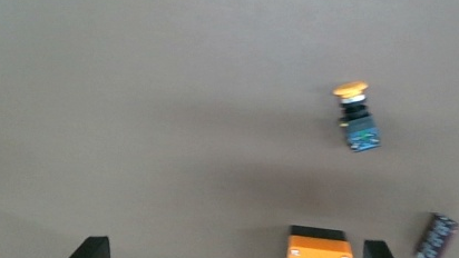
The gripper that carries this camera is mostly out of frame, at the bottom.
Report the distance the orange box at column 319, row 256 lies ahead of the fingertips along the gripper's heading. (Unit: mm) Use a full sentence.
In the gripper's forward direction, the gap from the tips to the orange box at column 319, row 256 measures 315mm.
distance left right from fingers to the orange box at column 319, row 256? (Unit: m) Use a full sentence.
The side offset from the fingertips to the orange box at column 319, row 256 works out to 0.072m to the right.
